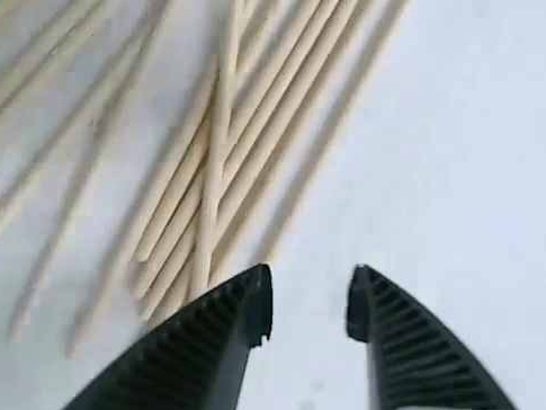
Prompt: Would the surface at <506, 97> be more than 10 centimetres from the camera in this shot? Format: JSON
Response: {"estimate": true}

Prompt: Camera distance of the surface at <490, 247>? Answer in centimeters. A rough figure will do. Format: JSON
Response: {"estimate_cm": 23}

Prompt: Which sits closer to the camera, the surface at <73, 183> or the surface at <479, 95>, in this frame? Format: JSON
Response: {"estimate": "surface at <73, 183>"}

Prompt: From the camera, how far is the surface at <307, 324>? Answer in centimeters. A rough figure will do. Format: JSON
Response: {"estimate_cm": 22}

Prompt: Q: distance between the surface at <307, 324> and the surface at <479, 95>? Answer in centimeters. A rough figure will do. Format: JSON
Response: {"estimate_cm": 12}

